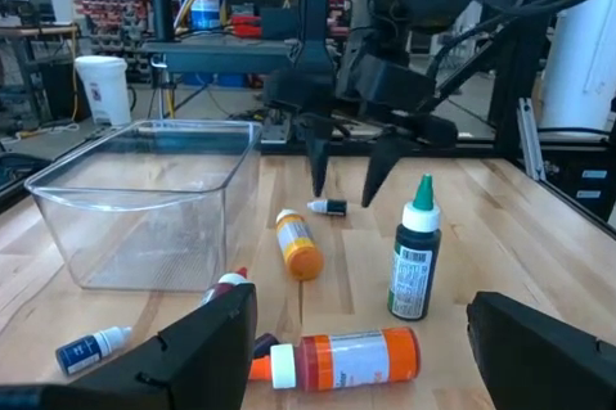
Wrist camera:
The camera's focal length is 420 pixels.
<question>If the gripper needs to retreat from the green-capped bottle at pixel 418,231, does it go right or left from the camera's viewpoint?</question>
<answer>left</answer>
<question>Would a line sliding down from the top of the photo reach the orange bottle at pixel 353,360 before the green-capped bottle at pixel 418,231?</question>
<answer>no</answer>
